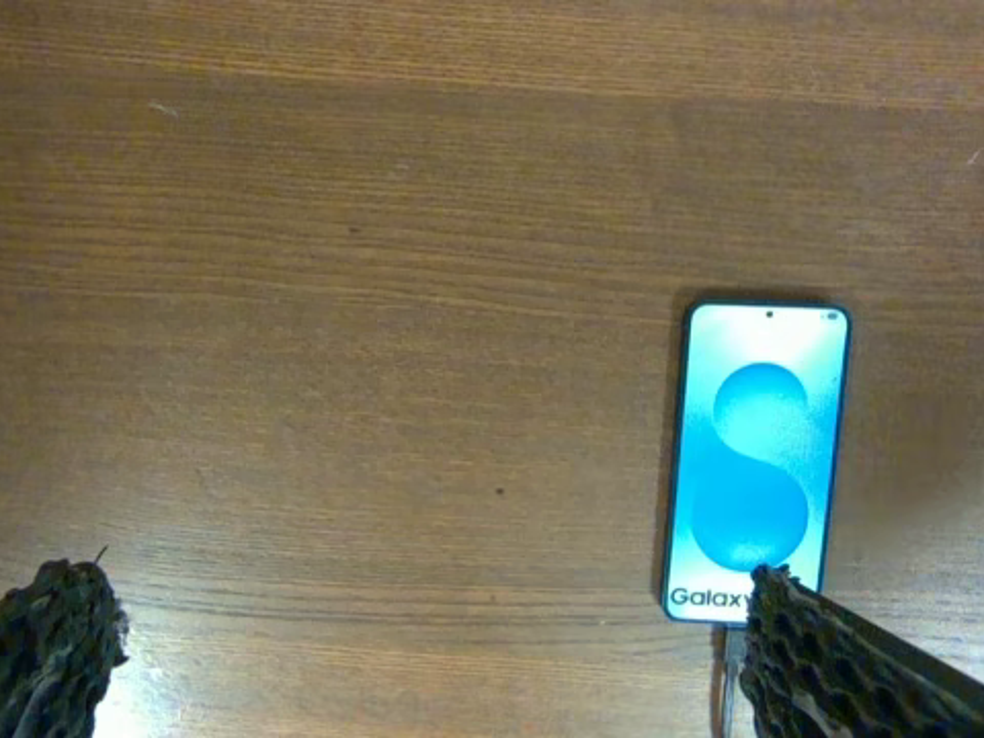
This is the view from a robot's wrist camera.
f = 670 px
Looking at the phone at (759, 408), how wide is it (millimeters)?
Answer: It's about 75 mm across.
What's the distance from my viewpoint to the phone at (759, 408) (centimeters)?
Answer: Somewhere near 31.6 cm.
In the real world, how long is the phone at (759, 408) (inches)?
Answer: Probably 6.2 in.
